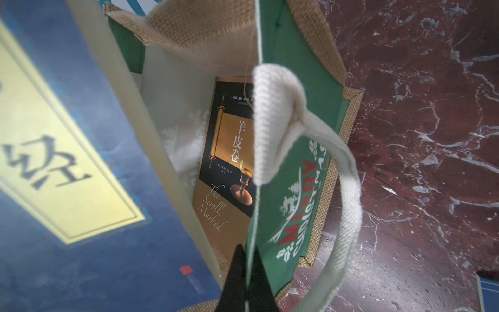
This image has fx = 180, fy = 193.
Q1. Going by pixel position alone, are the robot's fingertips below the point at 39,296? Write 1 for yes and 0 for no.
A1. 0

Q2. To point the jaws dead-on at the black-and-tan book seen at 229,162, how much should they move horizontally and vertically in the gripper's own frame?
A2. left: 0.9 inches, then down: 0.9 inches

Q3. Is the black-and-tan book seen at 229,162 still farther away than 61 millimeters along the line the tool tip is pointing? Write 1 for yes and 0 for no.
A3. 1

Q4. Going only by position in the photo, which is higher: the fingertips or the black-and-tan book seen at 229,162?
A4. the black-and-tan book seen at 229,162

